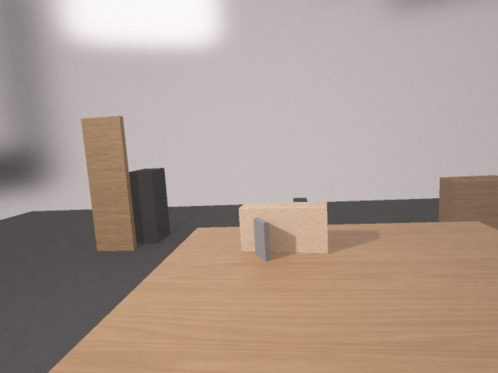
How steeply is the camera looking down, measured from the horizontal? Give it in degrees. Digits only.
8
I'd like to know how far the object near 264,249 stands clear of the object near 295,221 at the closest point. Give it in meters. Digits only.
0.01
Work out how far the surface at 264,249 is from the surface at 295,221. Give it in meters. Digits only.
0.09
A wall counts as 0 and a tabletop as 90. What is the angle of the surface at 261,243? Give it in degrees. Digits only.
0
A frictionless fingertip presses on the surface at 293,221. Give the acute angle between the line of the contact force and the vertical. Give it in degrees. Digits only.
90
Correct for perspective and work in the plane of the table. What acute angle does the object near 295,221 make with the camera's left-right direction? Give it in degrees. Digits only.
14
